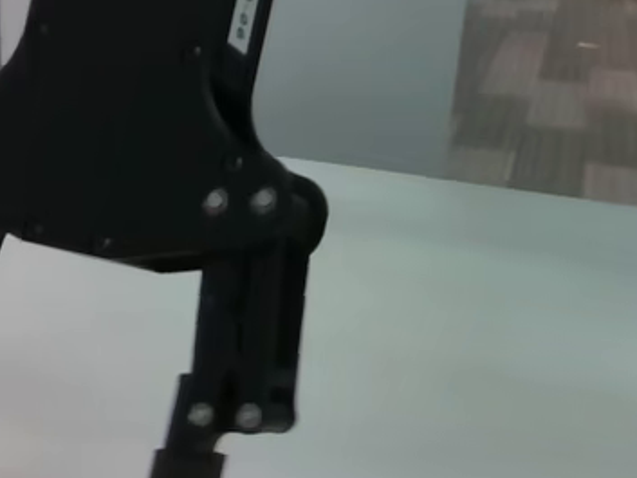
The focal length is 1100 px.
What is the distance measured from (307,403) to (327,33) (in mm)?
481

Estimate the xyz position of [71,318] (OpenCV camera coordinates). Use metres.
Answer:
(-0.121, 0.039, 0.544)

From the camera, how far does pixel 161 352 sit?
51.6 centimetres

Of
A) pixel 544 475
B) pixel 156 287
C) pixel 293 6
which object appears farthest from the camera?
pixel 293 6

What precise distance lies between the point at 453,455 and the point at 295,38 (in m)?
0.523

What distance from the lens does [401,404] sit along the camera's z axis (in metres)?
0.481

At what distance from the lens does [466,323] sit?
569 millimetres

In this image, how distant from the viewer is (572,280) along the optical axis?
636 millimetres

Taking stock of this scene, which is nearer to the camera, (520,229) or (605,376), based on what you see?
(605,376)

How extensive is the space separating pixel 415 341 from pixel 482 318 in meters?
0.050

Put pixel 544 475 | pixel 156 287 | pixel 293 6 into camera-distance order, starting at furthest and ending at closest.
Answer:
pixel 293 6 → pixel 156 287 → pixel 544 475

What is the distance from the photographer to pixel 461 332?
21.92 inches

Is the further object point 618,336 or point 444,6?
point 444,6

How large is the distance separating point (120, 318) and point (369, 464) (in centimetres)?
17.0

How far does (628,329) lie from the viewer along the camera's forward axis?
0.575 m

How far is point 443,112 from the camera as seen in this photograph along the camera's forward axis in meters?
0.929

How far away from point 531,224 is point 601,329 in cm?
16.2

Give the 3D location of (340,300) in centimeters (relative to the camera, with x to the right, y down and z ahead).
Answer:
(1.2, 3.3, 58.7)

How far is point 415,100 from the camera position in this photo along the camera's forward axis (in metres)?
0.921

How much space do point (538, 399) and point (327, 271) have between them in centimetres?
17.0

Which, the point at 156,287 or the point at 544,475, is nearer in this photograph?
the point at 544,475

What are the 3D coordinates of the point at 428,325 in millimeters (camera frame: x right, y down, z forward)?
(57, 45, 564)

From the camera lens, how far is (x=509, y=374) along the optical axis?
1.694 feet
